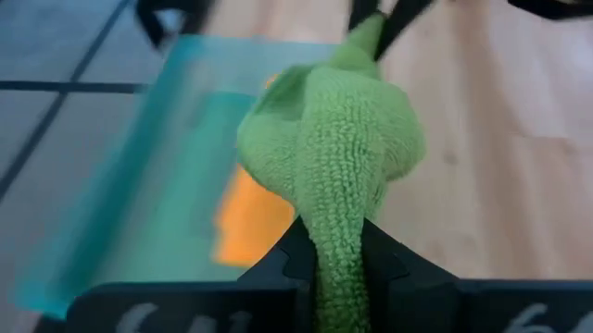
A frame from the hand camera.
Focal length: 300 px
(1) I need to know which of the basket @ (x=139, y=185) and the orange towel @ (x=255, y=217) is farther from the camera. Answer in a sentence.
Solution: Between the basket @ (x=139, y=185) and the orange towel @ (x=255, y=217), the one lying at greater depth is the basket.
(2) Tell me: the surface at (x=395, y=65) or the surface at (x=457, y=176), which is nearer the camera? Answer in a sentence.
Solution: Out of the surface at (x=395, y=65) and the surface at (x=457, y=176), closest to the camera is the surface at (x=457, y=176).
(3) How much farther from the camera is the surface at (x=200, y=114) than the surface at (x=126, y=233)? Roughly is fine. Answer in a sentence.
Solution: Subtracting the depth of the surface at (x=126, y=233) from that of the surface at (x=200, y=114) gives 2 inches.
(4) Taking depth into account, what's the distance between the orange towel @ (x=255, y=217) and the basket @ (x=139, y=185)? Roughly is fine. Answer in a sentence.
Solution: As the crow flies, the orange towel @ (x=255, y=217) to the basket @ (x=139, y=185) is 5 inches.
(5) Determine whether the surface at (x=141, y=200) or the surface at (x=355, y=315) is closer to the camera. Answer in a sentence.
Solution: Comparing the surface at (x=141, y=200) with the surface at (x=355, y=315), the nearer to the camera is the surface at (x=355, y=315).
